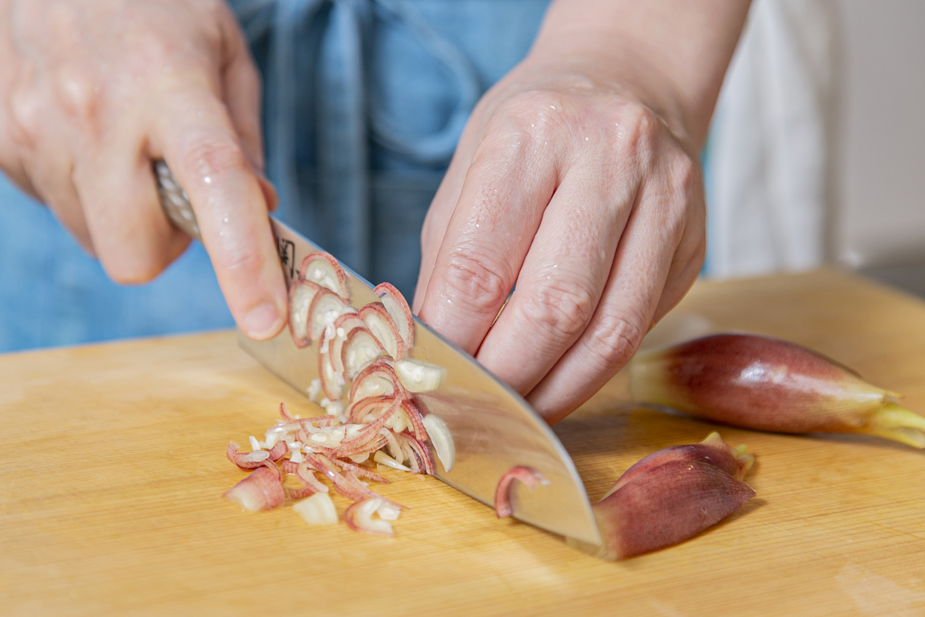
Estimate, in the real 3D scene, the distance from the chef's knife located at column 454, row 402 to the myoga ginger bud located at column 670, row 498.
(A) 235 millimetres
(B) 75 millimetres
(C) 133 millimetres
(B) 75 millimetres
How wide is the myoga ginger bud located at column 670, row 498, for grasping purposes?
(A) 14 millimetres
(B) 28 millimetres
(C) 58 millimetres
(B) 28 millimetres
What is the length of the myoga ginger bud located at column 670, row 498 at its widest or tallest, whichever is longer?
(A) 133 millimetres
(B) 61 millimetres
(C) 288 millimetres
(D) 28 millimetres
(B) 61 millimetres
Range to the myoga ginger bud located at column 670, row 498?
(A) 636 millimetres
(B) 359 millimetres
(B) 359 millimetres
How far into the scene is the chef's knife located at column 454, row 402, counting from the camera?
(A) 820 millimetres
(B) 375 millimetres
(B) 375 millimetres
